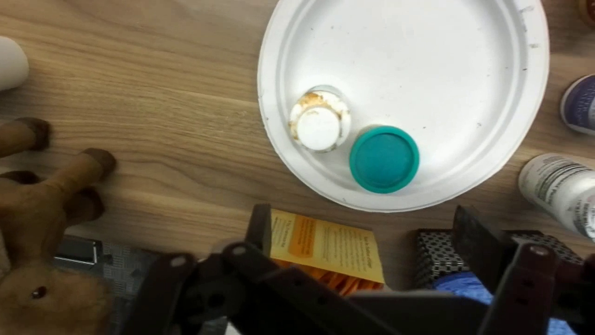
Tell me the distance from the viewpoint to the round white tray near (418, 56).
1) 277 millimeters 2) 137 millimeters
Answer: 1)
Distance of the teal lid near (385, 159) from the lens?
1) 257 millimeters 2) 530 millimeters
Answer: 1)
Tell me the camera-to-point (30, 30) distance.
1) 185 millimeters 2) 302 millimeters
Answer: 2)
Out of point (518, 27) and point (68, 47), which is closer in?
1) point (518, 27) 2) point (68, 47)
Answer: 1)
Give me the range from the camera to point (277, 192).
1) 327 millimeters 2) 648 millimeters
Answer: 1)
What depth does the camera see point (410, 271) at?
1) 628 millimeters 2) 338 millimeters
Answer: 2)
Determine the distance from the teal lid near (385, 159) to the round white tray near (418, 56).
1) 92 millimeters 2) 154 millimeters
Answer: 1)
